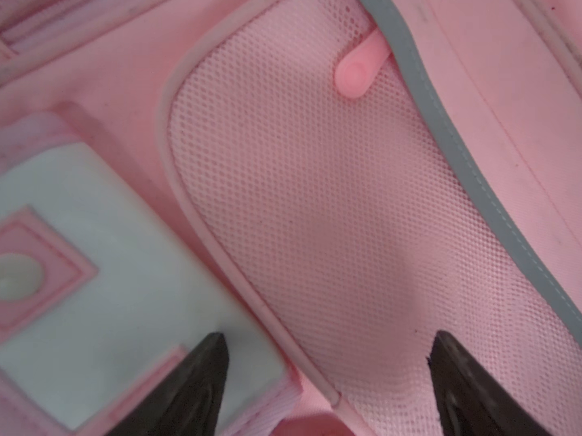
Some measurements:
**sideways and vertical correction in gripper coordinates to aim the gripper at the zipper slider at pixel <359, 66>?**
Shift 12 millimetres right and 81 millimetres up.

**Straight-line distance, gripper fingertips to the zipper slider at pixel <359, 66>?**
About 97 millimetres.

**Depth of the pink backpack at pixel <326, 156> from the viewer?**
About 106 millimetres.

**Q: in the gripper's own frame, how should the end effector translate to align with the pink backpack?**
Left by 1 millimetre; up by 52 millimetres.

